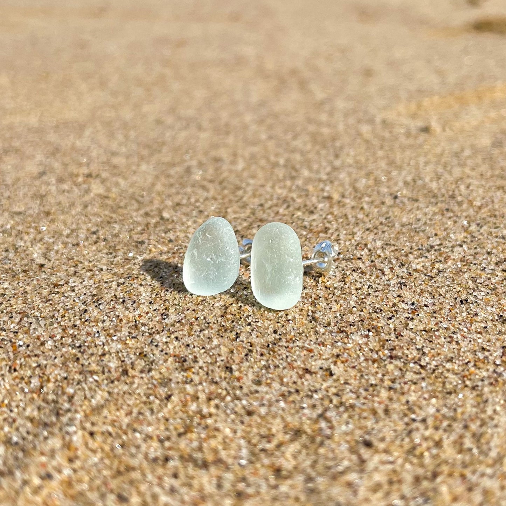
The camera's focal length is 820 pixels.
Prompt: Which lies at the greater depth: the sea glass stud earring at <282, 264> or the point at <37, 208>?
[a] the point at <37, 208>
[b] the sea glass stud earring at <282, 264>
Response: a

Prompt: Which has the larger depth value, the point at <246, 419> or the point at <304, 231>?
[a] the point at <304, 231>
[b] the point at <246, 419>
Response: a

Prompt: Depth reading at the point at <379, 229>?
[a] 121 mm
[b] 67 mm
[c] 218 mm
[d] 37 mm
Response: a

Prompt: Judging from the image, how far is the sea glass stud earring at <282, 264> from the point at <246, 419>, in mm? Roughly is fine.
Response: 19 mm

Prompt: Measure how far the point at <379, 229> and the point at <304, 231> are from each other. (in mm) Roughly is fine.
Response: 11 mm

